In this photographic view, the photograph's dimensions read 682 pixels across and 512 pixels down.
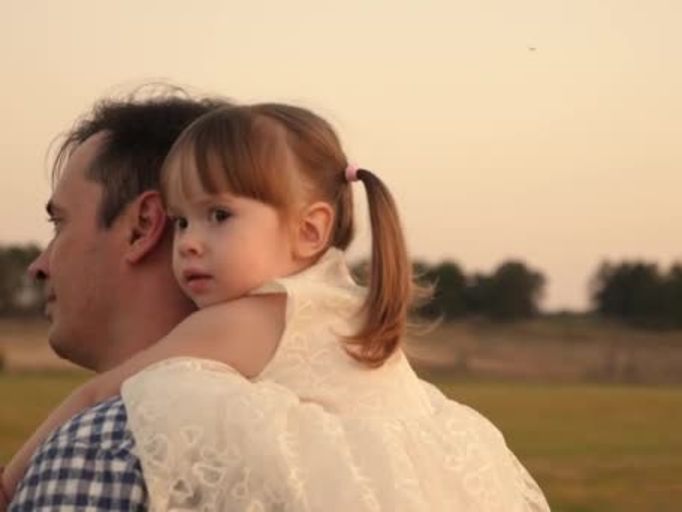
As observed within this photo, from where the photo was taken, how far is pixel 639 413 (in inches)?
1737

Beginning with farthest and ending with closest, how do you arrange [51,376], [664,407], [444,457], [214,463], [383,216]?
[51,376], [664,407], [383,216], [444,457], [214,463]

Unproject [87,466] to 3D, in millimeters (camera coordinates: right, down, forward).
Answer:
(-292, 242, 1776)

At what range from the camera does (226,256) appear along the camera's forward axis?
7.68 ft

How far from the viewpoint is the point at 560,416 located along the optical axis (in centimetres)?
4181

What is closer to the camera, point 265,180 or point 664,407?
point 265,180

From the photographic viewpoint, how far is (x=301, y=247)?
2.50m

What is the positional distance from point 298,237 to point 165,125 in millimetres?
307

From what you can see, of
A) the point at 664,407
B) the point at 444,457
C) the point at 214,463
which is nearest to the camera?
the point at 214,463

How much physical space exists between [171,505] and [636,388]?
66.0m

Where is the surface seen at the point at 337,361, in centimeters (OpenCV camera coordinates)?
(-1, 15, 221)

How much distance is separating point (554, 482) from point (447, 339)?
55.3m

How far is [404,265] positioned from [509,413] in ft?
132

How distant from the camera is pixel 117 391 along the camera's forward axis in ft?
7.55

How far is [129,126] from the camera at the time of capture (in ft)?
8.42

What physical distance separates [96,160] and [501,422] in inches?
1412

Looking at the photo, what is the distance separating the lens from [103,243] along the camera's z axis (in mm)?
2460

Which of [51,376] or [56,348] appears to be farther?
[51,376]

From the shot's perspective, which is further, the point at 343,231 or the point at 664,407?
the point at 664,407

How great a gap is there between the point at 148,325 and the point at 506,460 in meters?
0.61

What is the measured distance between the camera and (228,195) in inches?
93.3

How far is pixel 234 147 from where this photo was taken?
7.76 feet

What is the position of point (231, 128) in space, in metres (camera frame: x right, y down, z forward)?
(-0.17, -0.20, 2.40)
